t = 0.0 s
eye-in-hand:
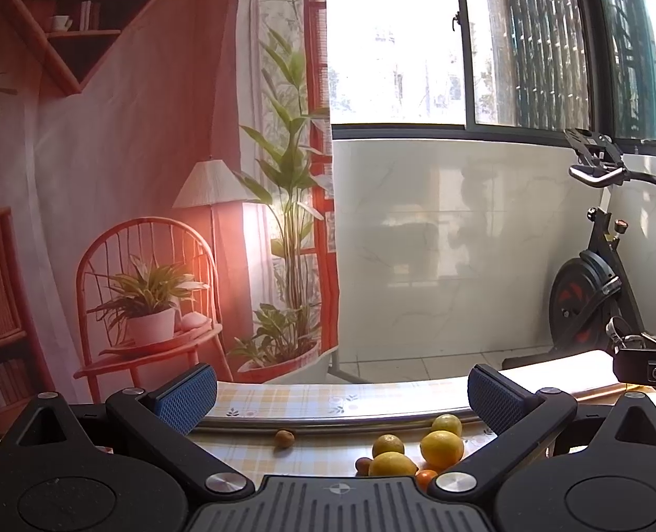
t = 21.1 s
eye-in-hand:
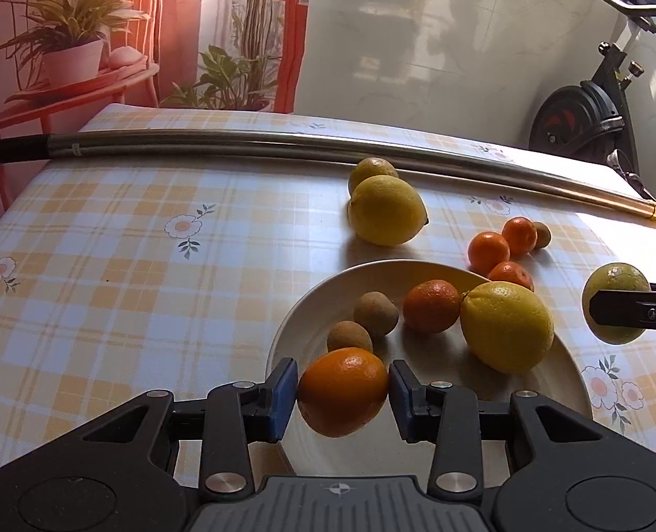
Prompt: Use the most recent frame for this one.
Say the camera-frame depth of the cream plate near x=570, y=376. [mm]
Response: 212 mm from the camera.

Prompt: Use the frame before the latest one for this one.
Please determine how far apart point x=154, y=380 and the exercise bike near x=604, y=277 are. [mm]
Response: They're about 1523 mm apart.

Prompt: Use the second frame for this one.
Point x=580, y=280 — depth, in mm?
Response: 327 mm.

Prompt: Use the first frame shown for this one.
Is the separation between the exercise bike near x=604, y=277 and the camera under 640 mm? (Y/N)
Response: N

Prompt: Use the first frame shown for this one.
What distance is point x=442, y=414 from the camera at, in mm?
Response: It's about 575 mm away.

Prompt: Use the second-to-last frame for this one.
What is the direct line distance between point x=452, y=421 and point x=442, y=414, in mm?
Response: I get 42 mm.

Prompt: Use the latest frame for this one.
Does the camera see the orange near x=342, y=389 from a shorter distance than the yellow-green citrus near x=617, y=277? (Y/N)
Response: Y

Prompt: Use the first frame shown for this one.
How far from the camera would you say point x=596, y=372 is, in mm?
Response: Looks like 662 mm.

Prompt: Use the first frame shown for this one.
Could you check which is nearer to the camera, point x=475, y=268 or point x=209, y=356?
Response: Going with point x=209, y=356.

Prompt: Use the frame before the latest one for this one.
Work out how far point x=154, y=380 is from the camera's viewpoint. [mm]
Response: Looks like 984 mm.

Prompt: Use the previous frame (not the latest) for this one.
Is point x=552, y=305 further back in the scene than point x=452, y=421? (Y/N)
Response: Y

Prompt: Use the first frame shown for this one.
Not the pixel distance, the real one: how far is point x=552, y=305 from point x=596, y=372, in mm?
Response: I'd say 982 mm.

